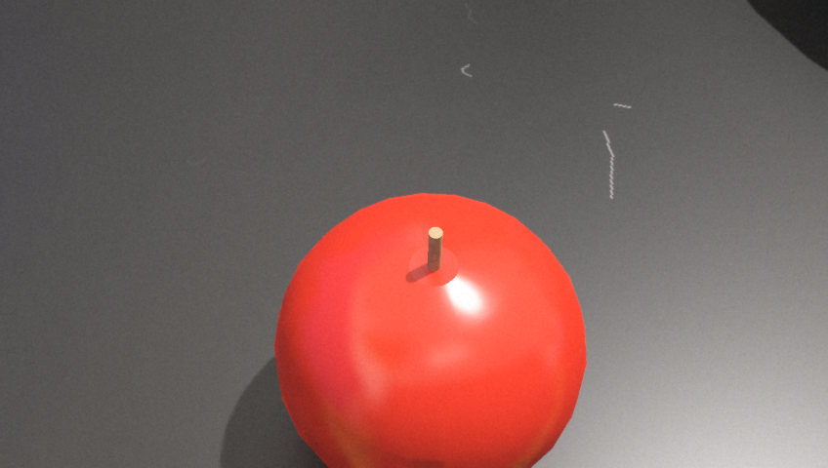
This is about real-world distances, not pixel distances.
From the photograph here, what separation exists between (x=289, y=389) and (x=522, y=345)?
0.047 metres

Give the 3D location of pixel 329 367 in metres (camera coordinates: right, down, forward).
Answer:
(-0.015, 0.024, 0.178)

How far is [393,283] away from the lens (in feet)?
0.585

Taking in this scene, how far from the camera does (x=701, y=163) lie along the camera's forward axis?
27.4 cm

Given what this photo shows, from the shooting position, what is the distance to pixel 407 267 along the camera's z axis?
7.07 inches

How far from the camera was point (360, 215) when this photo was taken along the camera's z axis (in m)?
0.196

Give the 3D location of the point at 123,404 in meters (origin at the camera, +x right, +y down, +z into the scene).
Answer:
(-0.068, 0.040, 0.227)

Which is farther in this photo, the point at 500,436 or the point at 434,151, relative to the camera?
the point at 434,151

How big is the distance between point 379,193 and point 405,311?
94 millimetres

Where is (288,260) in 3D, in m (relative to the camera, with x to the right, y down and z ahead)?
(-0.032, 0.007, 0.252)

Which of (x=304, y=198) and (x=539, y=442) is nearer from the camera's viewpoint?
(x=539, y=442)

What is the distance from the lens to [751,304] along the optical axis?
24.6cm

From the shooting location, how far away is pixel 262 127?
0.280 metres

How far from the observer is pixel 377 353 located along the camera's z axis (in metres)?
0.174

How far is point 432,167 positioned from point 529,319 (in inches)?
3.94

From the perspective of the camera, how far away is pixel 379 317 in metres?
0.175

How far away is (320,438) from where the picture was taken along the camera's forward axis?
18.5 centimetres

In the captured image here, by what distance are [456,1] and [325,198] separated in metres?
0.090

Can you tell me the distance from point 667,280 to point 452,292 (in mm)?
93

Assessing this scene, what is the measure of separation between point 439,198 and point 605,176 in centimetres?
8.8
